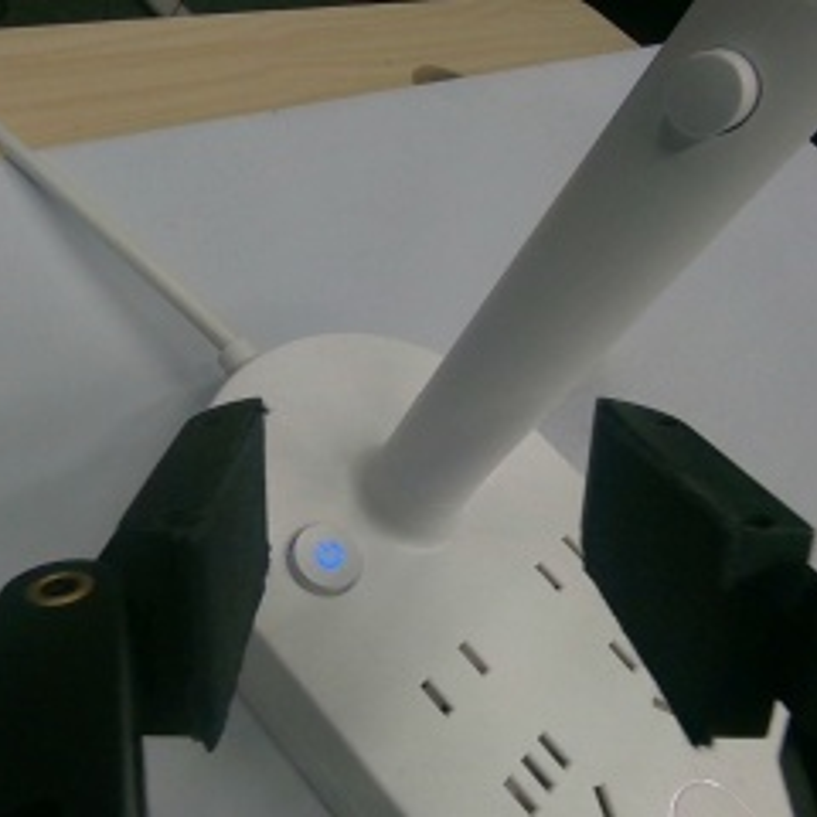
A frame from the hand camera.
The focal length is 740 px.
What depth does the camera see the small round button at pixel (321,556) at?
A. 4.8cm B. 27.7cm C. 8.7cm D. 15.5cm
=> D
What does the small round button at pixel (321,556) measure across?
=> 1.6cm
